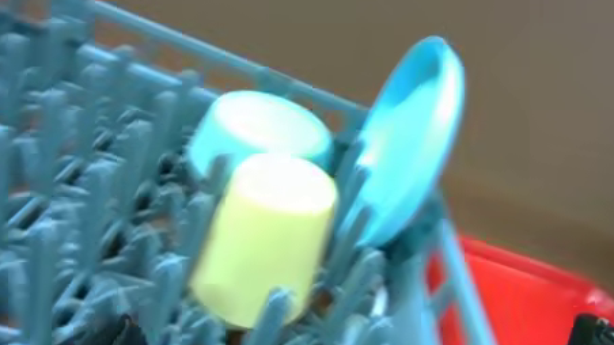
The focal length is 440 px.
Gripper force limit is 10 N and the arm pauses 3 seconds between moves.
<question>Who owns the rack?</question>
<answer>Can't tell from the photo.</answer>
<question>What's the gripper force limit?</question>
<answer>The gripper force limit is 10 N.</answer>
<question>Depth of the cup located at <264, 238> from the viewer?</question>
<answer>Looks like 23.2 centimetres.</answer>
<question>Report the depth value at the point at <429, 87>.</question>
<answer>I'd estimate 35.6 centimetres.</answer>
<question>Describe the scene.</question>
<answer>A blue-grey rack with upright prongs holds a pale yellow cup, a light blue cup or bowl, and a light blue plate or dish. Something bright red is at the lower right, against a plain brownish background. The image is quite blurry.</answer>
<question>depth from camera for the point at <442, 245></question>
<answer>Around 29.3 centimetres.</answer>
<question>Can you tell how far the point at <580, 238> is from the camera?</question>
<answer>It's 64.2 centimetres away.</answer>
